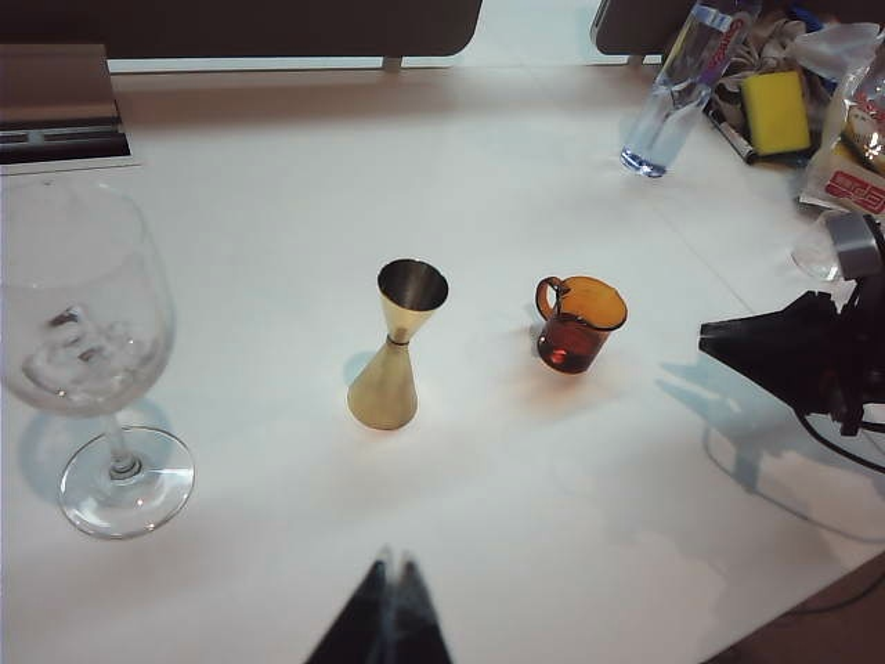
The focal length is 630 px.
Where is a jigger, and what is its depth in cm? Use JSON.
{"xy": [382, 397], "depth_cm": 43.7}
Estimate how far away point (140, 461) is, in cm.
38.4
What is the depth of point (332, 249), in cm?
55.7
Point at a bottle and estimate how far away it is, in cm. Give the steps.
Position in the image: (716, 24)
Edge pixels: (664, 67), (711, 94)
Apparent span = sqrt((711 - 664)^2 + (94 - 67)^2) = 54 px
True span: about 5.8 cm
Depth = focal length * true span / apparent span = 630 * 5.8 / 54 = 67.7 cm
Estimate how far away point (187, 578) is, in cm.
35.7
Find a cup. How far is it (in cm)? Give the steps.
Position in the image: (588, 310)
Edge pixels: (581, 277), (581, 371)
Apparent span = 371 - 277 = 94 px
True span: about 7.8 cm
Depth = focal length * true span / apparent span = 630 * 7.8 / 94 = 52.3 cm
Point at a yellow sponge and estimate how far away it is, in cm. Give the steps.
Position in the image: (772, 96)
Edge pixels: (768, 74), (782, 151)
Apparent span = sqrt((782 - 768)^2 + (151 - 74)^2) = 78 px
True span: about 10.3 cm
Depth = focal length * true span / apparent span = 630 * 10.3 / 78 = 83.2 cm
